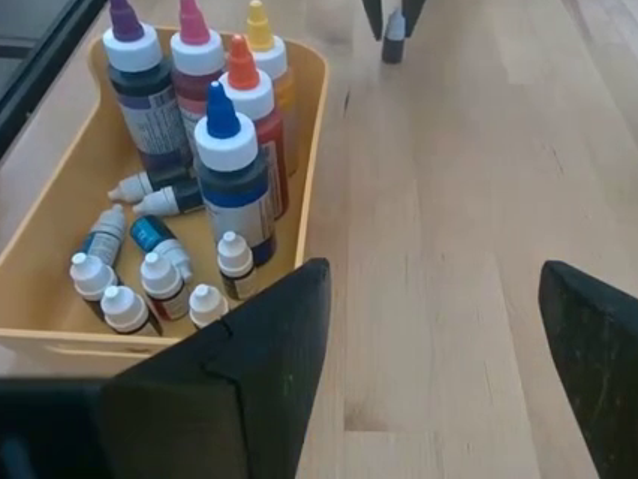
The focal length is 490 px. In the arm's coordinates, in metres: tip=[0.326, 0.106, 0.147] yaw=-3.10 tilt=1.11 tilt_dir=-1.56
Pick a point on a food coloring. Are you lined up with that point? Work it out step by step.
Food coloring: at (201, 165)
Spot straight below the gripper: (387, 476)
Offset right in the picture ≈ -0.094 m
Offset up in the picture ≈ 0.107 m
Picture right, in the arm's axes = (cos(yaw), sin(yaw)) = (cos(-3.10), sin(-3.10)) = (-0.999, -0.042)
Picture up, in the arm's axes = (-sin(yaw), cos(yaw)) = (0.042, -0.999)
Move = offset right · picture right + offset up · picture up = -0.094 · (-0.999, -0.042) + 0.107 · (0.042, -0.999) = (0.098, -0.103) m
Goal = tip + move = (0.326, 0.106) + (0.098, -0.103) = (0.424, 0.003) m
Distance to move = √(0.098² + (-0.103)²) = 0.142 m
Lined up (within 0.02 m)? 0.142 ≥ 0.02, so no
